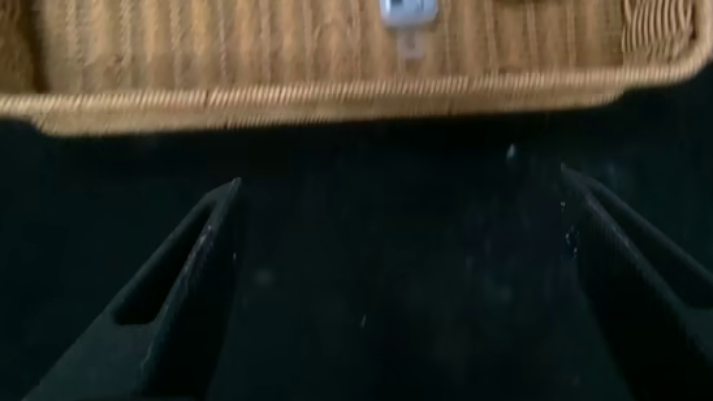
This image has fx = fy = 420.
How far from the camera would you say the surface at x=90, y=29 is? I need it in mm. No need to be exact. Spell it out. Two hundred sixty-five millimetres
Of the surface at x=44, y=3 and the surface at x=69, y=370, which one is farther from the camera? The surface at x=44, y=3
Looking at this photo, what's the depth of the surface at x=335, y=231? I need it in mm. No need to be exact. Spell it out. Two hundred eighty millimetres
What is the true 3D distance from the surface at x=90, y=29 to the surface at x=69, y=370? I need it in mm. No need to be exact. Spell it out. Two hundred sixty-seven millimetres
